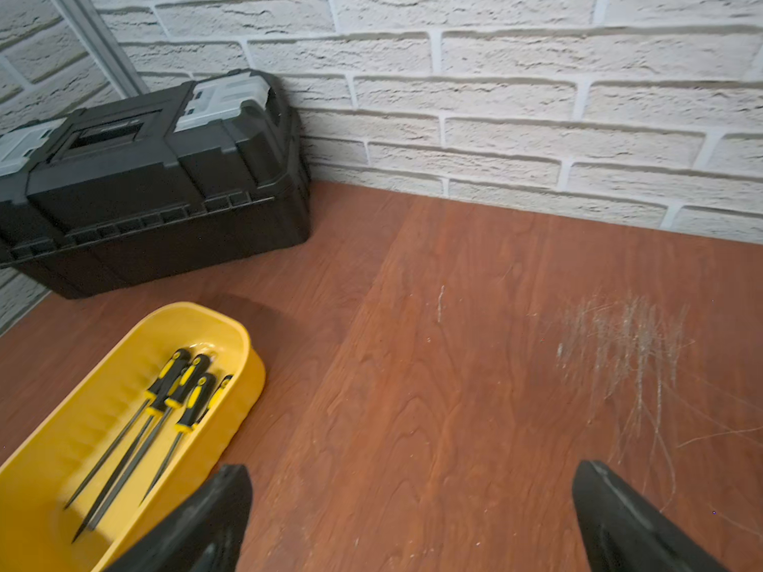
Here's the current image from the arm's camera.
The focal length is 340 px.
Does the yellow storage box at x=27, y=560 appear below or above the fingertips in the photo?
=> below
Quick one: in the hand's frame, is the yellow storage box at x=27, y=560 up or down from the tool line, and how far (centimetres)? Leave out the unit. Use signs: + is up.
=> -23.9
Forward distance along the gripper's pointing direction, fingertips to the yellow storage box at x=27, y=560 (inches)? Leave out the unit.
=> 4.0
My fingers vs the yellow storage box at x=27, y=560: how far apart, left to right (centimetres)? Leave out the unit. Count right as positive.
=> -33.5
